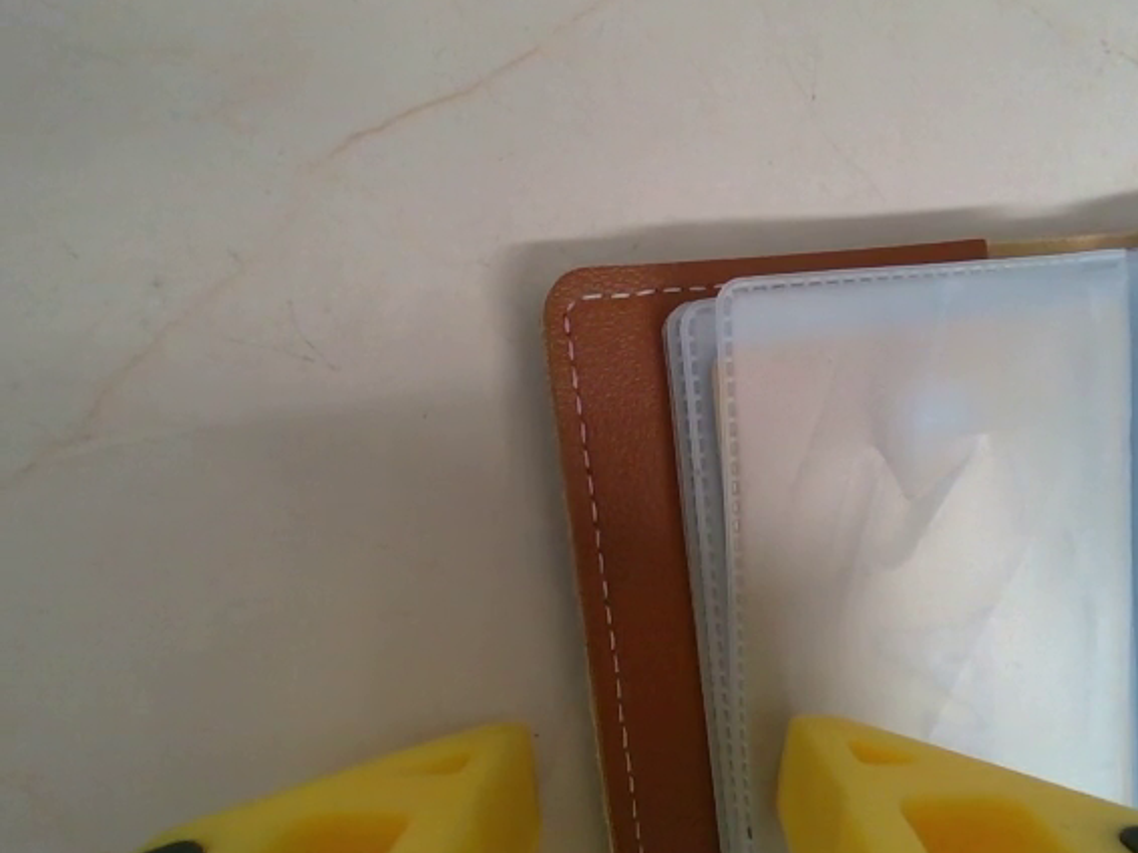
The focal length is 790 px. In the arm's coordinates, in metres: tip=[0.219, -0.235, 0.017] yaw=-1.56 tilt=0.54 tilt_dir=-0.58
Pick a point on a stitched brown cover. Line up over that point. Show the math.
Stitched brown cover: pixel (606, 310)
Spot straight below the gripper: (657, 754)
Offset right in the image ~ -0.006 m
Offset up in the image ~ 0.051 m
Image right, in the arm's axes = (cos(yaw), sin(yaw)) = (cos(-1.56), sin(-1.56)) = (0.011, -1.000)
Image up, in the arm's axes = (-sin(yaw), cos(yaw)) = (1.000, 0.011)
Move = offset right * image right + offset up * image up = -0.006 * (0.011, -1.000) + 0.051 * (1.000, 0.011) = (0.051, 0.007) m
New position = tip + move = (0.219, -0.235) + (0.051, 0.007) = (0.270, -0.228) m
Length of the move = sqrt(0.051**2 + 0.007**2) = 0.051 m
Lined up to begin with (within 0.02 m)? 0.051 >= 0.02, so no
